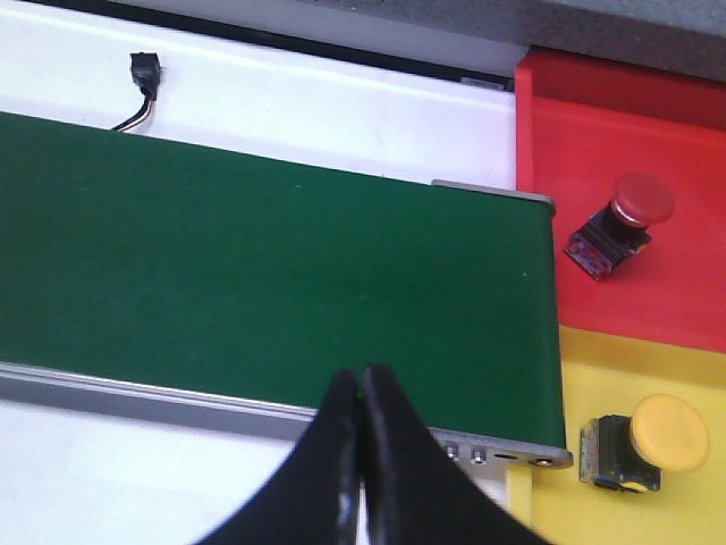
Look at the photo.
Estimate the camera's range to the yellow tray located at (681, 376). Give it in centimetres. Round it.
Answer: Maybe 37 cm.
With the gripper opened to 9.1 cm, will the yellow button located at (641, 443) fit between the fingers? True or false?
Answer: true
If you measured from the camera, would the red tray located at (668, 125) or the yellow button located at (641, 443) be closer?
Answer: That would be the yellow button.
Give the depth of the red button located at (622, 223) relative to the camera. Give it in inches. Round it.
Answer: About 14 in.
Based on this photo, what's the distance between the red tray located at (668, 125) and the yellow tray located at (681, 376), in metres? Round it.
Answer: Around 0.24 m, point to point.
